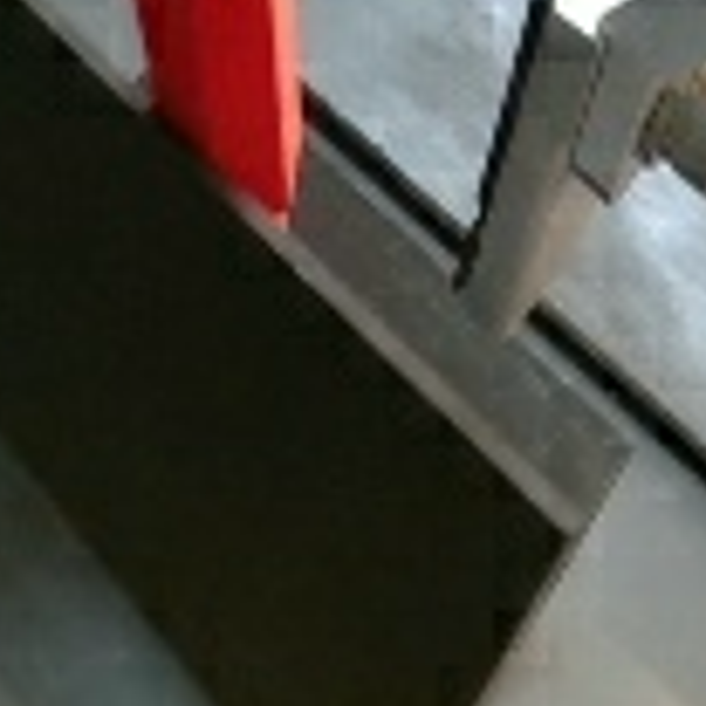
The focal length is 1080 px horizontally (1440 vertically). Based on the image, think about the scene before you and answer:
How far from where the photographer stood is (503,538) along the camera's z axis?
0.454ft

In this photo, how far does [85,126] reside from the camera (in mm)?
156

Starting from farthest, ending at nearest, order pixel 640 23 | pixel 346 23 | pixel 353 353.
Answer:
pixel 346 23 → pixel 353 353 → pixel 640 23

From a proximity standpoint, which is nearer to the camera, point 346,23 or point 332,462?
point 332,462

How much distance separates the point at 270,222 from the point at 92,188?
0.094 feet

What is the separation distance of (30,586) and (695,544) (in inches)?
8.49

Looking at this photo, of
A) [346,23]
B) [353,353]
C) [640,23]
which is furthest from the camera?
[346,23]

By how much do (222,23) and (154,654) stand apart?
7.0cm

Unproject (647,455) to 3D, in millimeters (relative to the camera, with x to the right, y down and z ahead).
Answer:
(89, 23, 348)

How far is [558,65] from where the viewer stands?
10.6 cm

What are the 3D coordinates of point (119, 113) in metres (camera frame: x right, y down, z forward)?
(-0.034, -0.026, 0.153)

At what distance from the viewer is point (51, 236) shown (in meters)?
0.161

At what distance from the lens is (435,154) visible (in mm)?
391

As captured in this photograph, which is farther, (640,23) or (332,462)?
(332,462)

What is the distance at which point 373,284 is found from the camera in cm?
22.2

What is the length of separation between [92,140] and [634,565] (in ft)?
0.578

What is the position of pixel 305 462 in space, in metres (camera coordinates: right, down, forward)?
(-0.007, 0.011, 0.148)

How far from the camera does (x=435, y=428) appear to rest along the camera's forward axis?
140 millimetres

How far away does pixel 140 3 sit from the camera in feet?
0.459

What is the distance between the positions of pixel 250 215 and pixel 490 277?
0.039 metres

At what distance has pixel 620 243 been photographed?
1.253 feet

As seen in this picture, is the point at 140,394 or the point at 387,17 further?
the point at 387,17

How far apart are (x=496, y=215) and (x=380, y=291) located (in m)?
0.103
